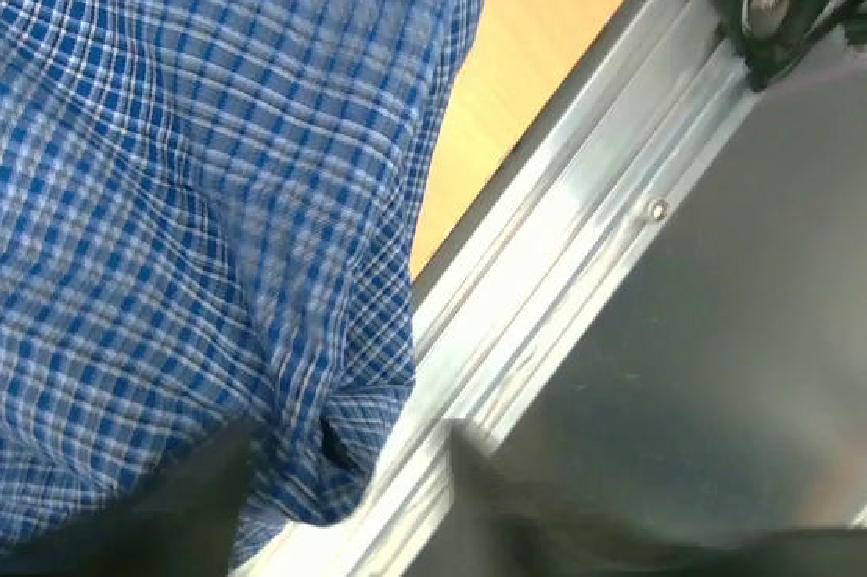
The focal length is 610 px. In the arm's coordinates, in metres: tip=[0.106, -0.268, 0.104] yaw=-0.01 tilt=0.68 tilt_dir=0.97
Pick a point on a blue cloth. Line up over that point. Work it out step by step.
Blue cloth: pixel (144, 185)
Spot straight below the gripper: (277, 358)
Offset right in the image ≈ -0.033 m
Offset up in the image ≈ 0.055 m
Image right, in the arm's axes = (cos(yaw), sin(yaw)) = (cos(-0.01), sin(-0.01)) = (1.000, -0.010)
Image up, in the arm's axes = (-sin(yaw), cos(yaw)) = (0.010, 1.000)
Move = offset right * image right + offset up * image up = -0.033 * (1.000, -0.010) + 0.055 * (0.010, 1.000) = (-0.032, 0.055) m
Target = tip + move = (0.106, -0.268) + (-0.032, 0.055) = (0.074, -0.213) m
Distance to move = sqrt((-0.032)^2 + 0.055^2) = 0.064 m
Lined up before the move (within 0.02 m)? 0.064 >= 0.02, so no
